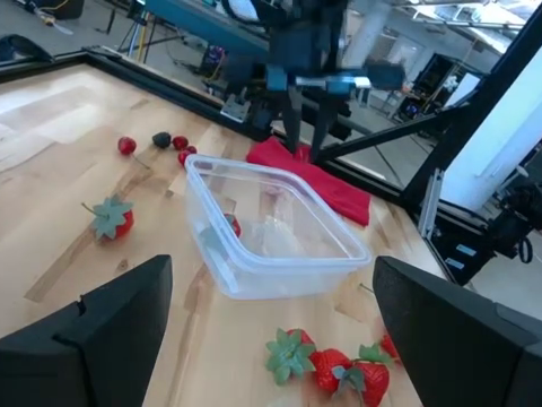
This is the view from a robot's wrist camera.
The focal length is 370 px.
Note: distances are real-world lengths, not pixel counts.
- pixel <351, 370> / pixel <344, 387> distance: 2.4 centimeters
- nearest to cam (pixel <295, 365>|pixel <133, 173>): pixel <295, 365>
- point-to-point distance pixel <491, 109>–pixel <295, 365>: 65.9 centimeters
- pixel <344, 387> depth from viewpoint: 30.6 centimeters
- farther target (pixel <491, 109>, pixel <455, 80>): pixel <455, 80>
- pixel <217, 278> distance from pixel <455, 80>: 389.6 centimeters
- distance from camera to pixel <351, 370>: 29.3 centimeters
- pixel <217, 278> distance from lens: 34.6 centimeters
